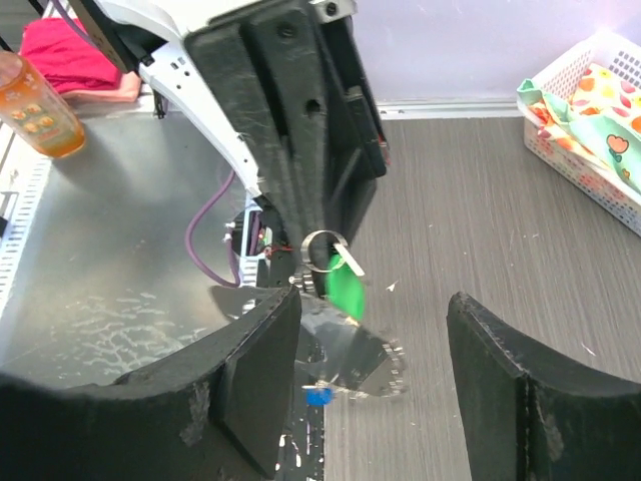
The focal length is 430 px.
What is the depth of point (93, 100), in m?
0.774
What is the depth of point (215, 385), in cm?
7.4
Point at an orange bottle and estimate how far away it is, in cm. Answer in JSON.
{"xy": [22, 95], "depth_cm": 61.8}
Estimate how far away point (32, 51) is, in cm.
78.0
